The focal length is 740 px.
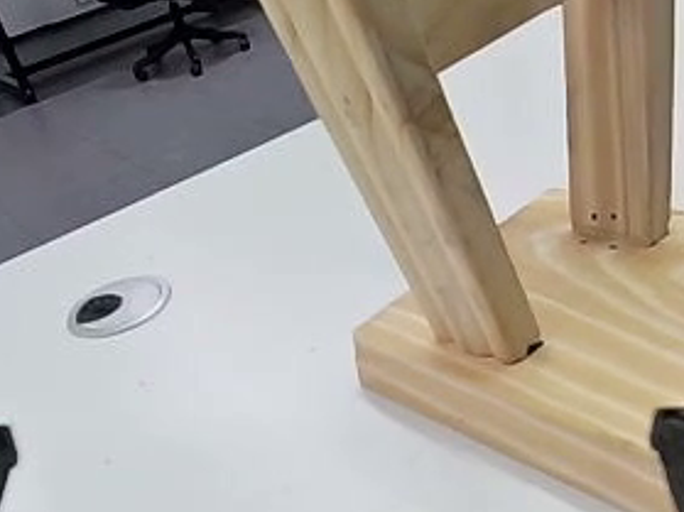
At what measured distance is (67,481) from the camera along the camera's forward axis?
28.6 cm

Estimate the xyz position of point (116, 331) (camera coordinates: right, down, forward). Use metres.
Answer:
(-0.119, 0.039, 0.385)

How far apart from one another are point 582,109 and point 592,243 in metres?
0.06

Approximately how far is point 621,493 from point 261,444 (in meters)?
0.13

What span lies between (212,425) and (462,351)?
0.11 meters

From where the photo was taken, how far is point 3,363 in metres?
0.38

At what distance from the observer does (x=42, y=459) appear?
0.30 metres

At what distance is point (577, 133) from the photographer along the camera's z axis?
29.9 cm

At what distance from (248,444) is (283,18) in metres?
0.15

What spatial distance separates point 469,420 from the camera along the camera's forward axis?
266 millimetres

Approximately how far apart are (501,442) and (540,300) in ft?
0.20

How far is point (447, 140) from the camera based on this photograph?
226mm

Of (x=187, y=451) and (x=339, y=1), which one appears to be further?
(x=187, y=451)

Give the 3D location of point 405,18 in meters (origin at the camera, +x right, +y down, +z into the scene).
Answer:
(0.016, -0.060, 0.212)

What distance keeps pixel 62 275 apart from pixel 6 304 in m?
0.04

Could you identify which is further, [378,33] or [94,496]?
[94,496]

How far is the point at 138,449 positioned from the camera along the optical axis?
29.6 centimetres

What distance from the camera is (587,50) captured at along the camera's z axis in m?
0.28

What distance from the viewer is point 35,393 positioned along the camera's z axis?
348mm

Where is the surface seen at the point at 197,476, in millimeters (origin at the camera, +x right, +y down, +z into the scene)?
(-56, 85, 276)
